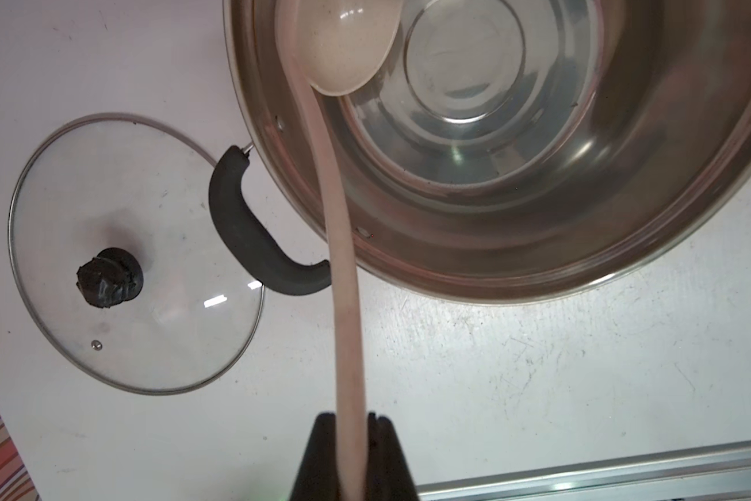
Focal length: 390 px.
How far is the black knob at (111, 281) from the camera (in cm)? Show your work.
Physical span ≈ 4.1 cm
Endpoints: (96, 255), (124, 301)
Span in pixels = √((124 − 96)² + (301 − 255)²) = 54 px
Depth = focal length × physical span / span in pixels = 390 × 4.1 / 54 = 29.6 cm
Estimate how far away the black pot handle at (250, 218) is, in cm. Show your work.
Physical span ≈ 7.8 cm
Endpoints: (214, 170), (308, 294)
Span in pixels = √((308 − 214)² + (294 − 170)²) = 156 px
Depth = focal length × physical span / span in pixels = 390 × 7.8 / 156 = 19.5 cm
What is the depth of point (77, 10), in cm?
31.3
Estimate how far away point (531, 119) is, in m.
0.299
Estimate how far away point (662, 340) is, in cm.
32.2
